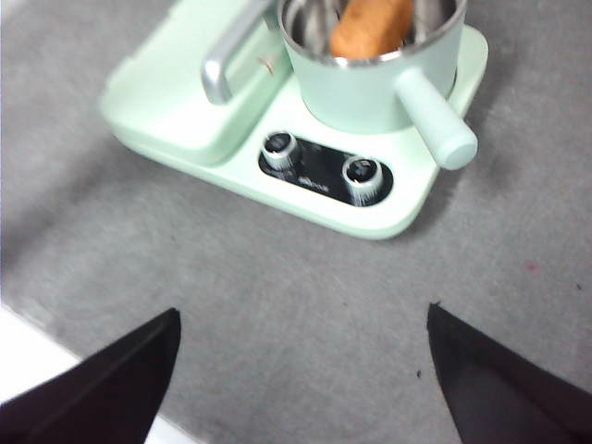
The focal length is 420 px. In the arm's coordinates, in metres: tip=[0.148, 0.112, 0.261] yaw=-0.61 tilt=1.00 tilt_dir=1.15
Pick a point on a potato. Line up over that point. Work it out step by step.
Potato: at (372, 28)
Going straight down, the gripper lands at: (390, 437)
Error right in the image ≈ 0.031 m (measured in the arm's xy plane; from this camera angle, the point appears left of the landing spot)
Error up in the image ≈ 0.280 m
Image right, in the arm's axes = (cos(yaw), sin(yaw)) = (cos(-0.61), sin(-0.61)) = (0.820, -0.573)
Image up, in the arm's axes = (-sin(yaw), cos(yaw)) = (0.573, 0.820)
Move = error right * image right + error up * image up = 0.031 * (0.820, -0.573) + 0.280 * (0.573, 0.820) = (0.186, 0.212) m
Target = tip + move = (0.148, 0.112) + (0.186, 0.212) = (0.334, 0.324) m
Length of the move = sqrt(0.186^2 + 0.212^2) = 0.282 m
Lined up before the move (within 0.02 m)? 0.282 >= 0.02, so no
